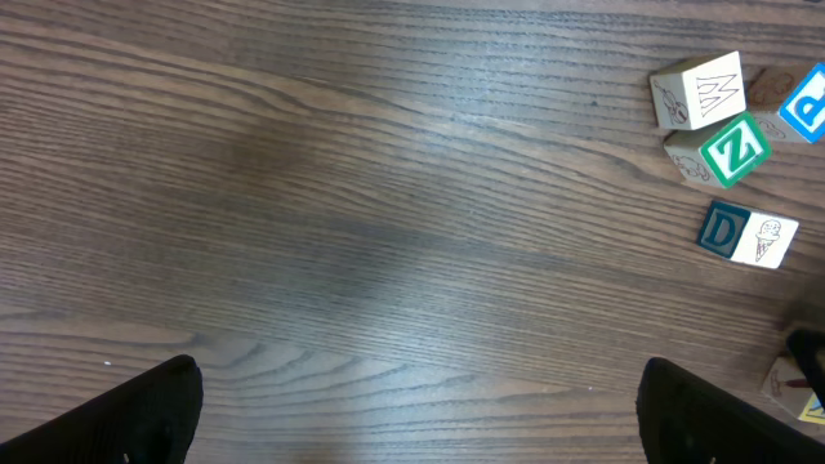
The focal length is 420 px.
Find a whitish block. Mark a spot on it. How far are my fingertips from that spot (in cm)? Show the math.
Where the fingertips would meet: pixel (409, 381), depth ≈ 9.5 cm
Whitish block: pixel (698, 88), depth ≈ 20.6 cm
Forward = object depth - fingertip depth = 20.6 - 9.5 = 11.1 cm
Right of the fingertips ≈ 14.2 cm
Down from the fingertips ≈ -10.6 cm
Distance = √(forward² + right² + down²) = √(11.1² + 14.2² + (-10.6)²) = 20.9 cm
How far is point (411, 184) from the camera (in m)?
0.24
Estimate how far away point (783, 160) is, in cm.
25.1
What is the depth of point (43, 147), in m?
0.22
